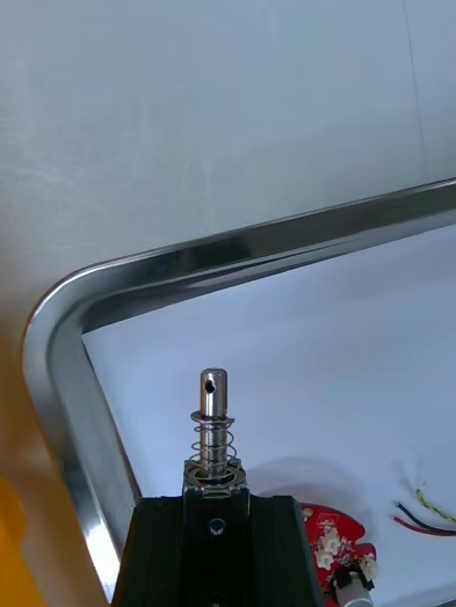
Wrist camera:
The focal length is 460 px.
Of the spot at [225, 568] and the spot at [53, 52], the one with the larger depth is the spot at [53, 52].
The distance between the camera and the spot at [281, 284] comes out to 7.9 inches.
Looking through the camera, the spot at [35, 100] is about 6.7 inches away.
The distance from the camera to the spot at [56, 528] exceeds that to the spot at [134, 23] by 1.8 inches.
Looking through the camera, the spot at [22, 150] is about 6.9 inches away.
